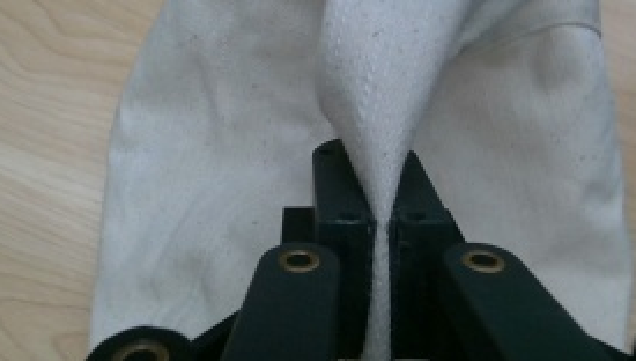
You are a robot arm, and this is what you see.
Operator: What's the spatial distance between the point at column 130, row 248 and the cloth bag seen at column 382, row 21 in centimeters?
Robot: 13.6 centimetres
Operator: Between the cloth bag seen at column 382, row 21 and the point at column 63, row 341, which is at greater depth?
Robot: the point at column 63, row 341
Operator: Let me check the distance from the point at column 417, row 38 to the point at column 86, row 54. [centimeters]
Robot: 19.0 centimetres
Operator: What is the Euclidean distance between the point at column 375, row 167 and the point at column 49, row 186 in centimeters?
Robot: 17.0 centimetres
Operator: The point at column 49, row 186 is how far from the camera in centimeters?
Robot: 20.8 centimetres
